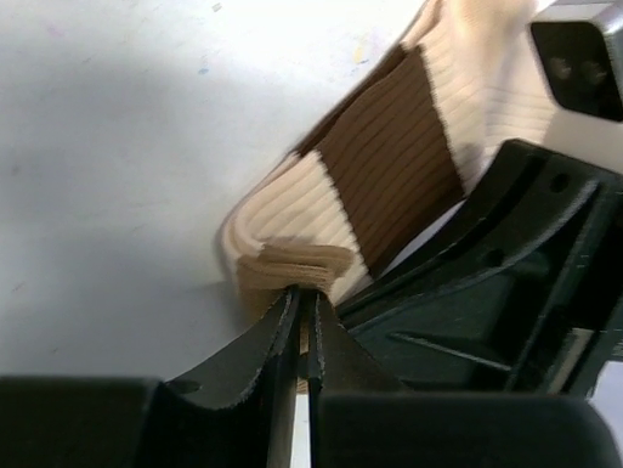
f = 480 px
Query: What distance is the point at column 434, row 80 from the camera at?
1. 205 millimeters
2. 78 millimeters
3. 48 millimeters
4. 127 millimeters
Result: 1
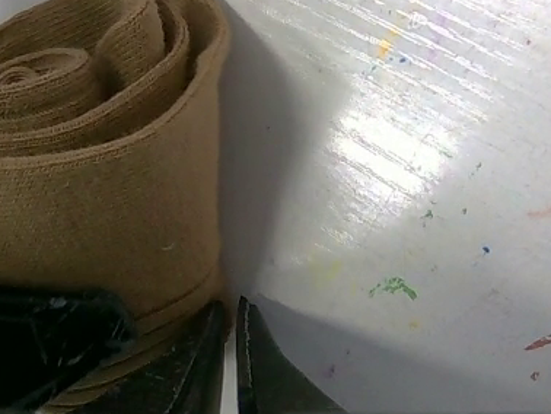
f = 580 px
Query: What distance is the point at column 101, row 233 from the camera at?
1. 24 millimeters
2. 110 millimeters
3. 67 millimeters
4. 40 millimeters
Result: 2
